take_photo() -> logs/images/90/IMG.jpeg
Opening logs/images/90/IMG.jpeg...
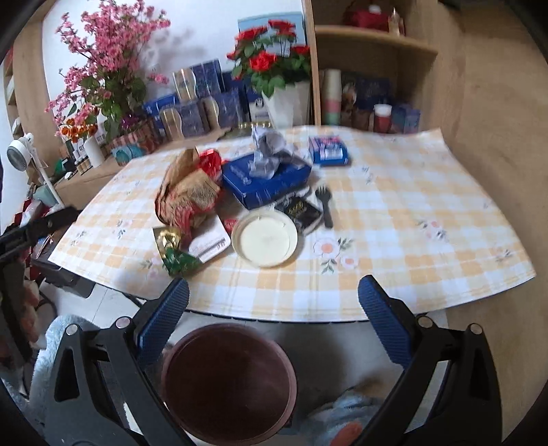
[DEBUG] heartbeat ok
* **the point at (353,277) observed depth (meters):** 0.255
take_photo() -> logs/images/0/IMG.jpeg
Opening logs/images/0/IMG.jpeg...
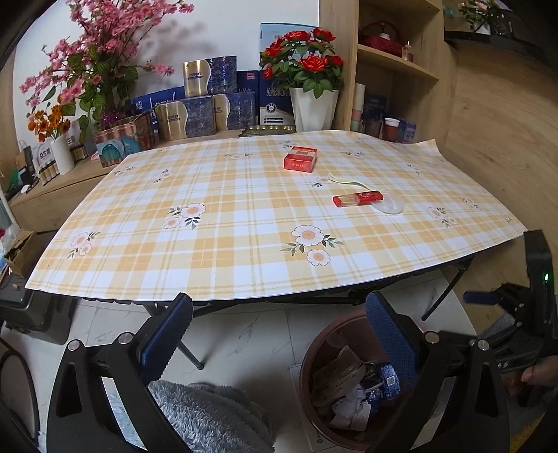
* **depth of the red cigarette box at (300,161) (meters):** 0.406
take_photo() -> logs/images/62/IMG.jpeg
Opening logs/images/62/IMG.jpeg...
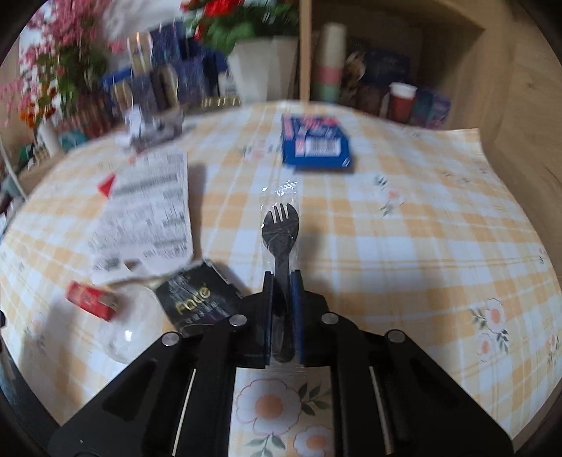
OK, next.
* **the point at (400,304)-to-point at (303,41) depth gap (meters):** 0.160
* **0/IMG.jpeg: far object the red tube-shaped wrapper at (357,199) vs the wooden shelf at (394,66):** wooden shelf
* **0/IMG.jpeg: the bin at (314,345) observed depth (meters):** 0.303
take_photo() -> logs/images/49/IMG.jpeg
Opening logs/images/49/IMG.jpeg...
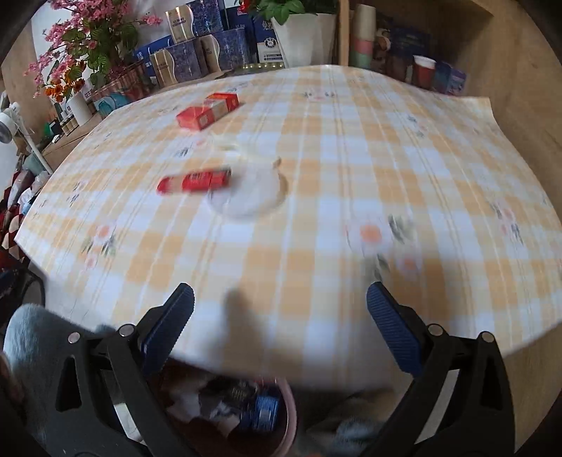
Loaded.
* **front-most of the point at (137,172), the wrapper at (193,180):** wrapper at (193,180)
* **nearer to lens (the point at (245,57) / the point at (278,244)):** point at (278,244)
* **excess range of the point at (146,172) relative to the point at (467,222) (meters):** 0.078
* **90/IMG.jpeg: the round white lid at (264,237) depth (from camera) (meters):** 0.318
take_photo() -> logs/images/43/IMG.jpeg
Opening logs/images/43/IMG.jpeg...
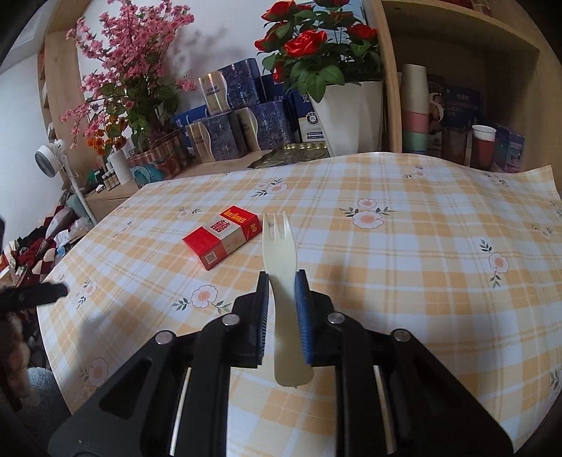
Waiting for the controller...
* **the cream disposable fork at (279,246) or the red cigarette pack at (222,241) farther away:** red cigarette pack
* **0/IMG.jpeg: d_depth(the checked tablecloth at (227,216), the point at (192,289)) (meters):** 0.095
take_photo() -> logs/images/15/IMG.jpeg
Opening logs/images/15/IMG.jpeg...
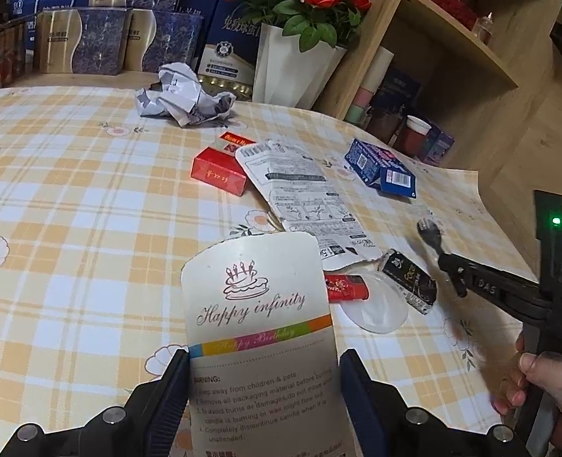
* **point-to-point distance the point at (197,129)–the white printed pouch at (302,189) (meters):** 0.184
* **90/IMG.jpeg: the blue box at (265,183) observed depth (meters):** 0.351
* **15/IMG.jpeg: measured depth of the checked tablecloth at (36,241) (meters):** 0.183
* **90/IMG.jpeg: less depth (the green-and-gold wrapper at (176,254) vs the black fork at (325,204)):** green-and-gold wrapper
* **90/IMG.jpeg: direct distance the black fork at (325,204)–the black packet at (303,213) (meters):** 0.062
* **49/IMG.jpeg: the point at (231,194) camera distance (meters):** 0.194
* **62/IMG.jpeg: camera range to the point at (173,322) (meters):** 0.118
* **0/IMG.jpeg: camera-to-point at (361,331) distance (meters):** 0.370
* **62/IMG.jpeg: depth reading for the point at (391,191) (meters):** 0.229
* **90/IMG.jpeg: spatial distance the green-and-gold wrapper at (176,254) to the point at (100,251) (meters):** 0.241
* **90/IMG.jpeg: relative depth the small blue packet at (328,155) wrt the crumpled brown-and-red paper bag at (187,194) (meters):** 0.139
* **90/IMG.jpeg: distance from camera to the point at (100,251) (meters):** 0.339
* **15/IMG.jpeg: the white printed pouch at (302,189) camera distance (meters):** 0.314
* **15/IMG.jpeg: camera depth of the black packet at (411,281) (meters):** 0.281
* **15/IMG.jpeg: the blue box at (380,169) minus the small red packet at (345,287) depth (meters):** 0.193
